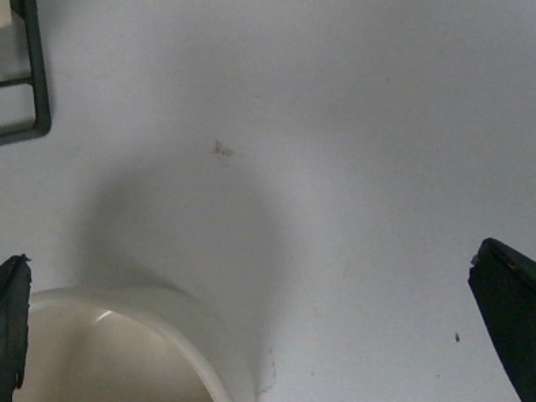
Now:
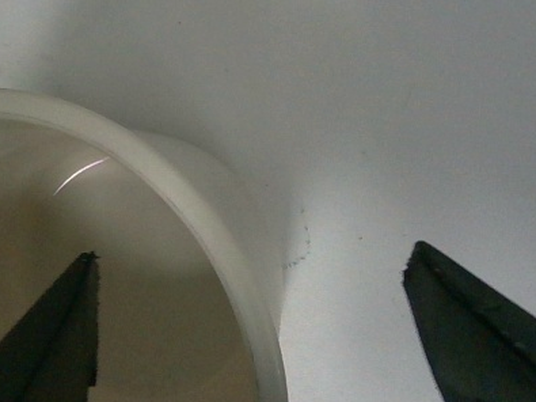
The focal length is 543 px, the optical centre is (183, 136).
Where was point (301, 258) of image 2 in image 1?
[269, 387]
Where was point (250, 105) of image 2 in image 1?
[235, 269]
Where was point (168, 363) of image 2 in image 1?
out of view
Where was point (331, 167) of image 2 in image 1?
[292, 319]
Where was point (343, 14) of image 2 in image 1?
[302, 208]
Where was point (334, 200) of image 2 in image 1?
[294, 343]
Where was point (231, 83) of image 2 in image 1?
[221, 252]
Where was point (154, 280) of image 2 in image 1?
[158, 400]
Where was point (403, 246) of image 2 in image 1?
[343, 381]
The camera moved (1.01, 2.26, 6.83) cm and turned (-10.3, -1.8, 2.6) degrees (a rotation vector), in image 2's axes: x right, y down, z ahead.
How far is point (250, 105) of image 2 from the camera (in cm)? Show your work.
Match in image 1: (235, 269)
Lens distortion: small
Corrected for the turn = (235, 269) rotated by (10.3, 1.8, -2.6) degrees = (254, 166)
Parallax in y = 166 − 105 = 61 px
Pixels from centre = 166 − 136 = 30 px
Depth = (focal length × move down − pixels from centre × move ahead) / parallax = (543 × 2.26 − 30 × 6.83) / 61 = (1227.18 − 204.9) / 61 = 1022.28 / 61 = 16.8 cm
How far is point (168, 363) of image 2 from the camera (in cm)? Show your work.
Match in image 1: out of view, so can't triangulate
Depth ≈ 16.5 cm
